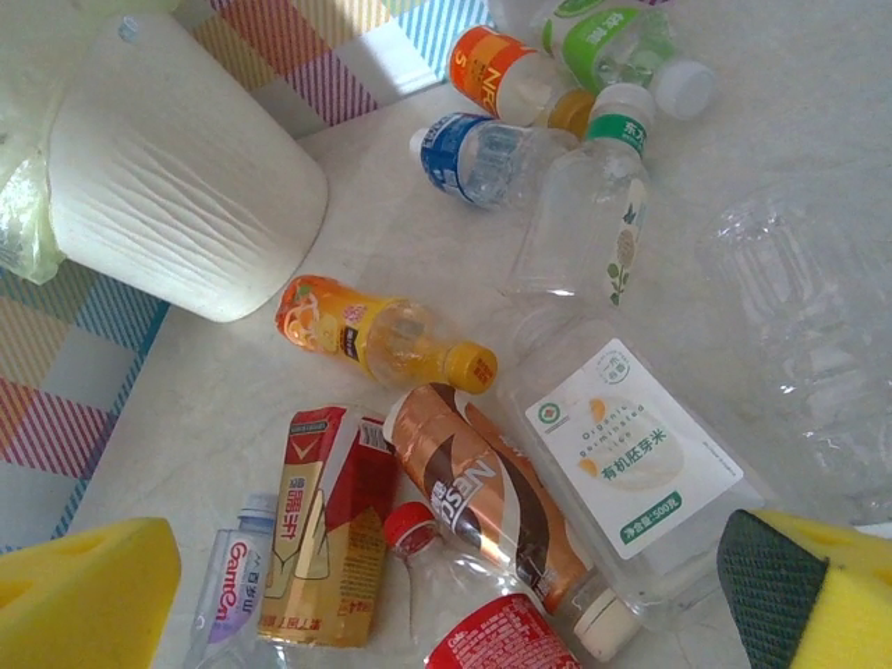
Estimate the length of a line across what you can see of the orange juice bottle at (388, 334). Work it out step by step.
True size ≈ 5.8 cm
Edges: (371, 376), (405, 298)
Size in the image = √((405 − 371)² + (376 − 298)²) = 85 px
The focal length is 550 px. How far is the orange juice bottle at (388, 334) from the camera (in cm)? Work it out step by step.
Depth = focal length × true size ÷ size in the image = 550 × 5.8 ÷ 85 = 37.5 cm
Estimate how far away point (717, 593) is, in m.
0.23
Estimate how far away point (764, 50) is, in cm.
35.5
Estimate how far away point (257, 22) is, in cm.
56.1
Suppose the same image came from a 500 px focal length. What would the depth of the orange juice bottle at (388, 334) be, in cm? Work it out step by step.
Depth = focal length × true size ÷ size in the image = 500 × 5.8 ÷ 85 = 34.1 cm
